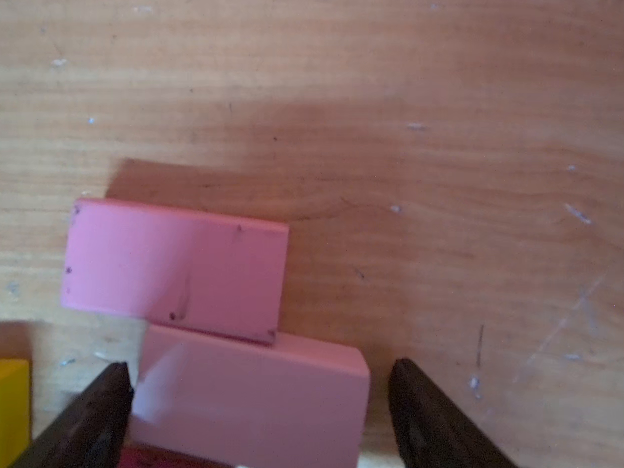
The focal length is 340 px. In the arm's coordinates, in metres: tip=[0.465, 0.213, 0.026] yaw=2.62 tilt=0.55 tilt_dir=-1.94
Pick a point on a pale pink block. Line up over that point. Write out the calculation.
Pale pink block: pixel (234, 402)
Spot straight below the gripper: (265, 381)
Error right in the picture ≈ -0.007 m
Error up in the picture ≈ 0.000 m
Picture right, in the arm's axes = (cos(yaw), sin(yaw)) = (cos(2.62), sin(2.62)) = (-0.867, 0.498)
Picture up, in the arm's axes = (-sin(yaw), cos(yaw)) = (-0.498, -0.867)
Move = error right × picture right + error up × picture up = -0.007 × (-0.867, 0.498) + 0.000 × (-0.498, -0.867) = (0.006, -0.003) m
Target = tip + move = (0.465, 0.213) + (0.006, -0.003) = (0.471, 0.210) m
Length of the move = √(0.006² + (-0.003)²) = 0.007 m
Lined up before moving (within 0.02 m)? 0.007 < 0.02, so yes
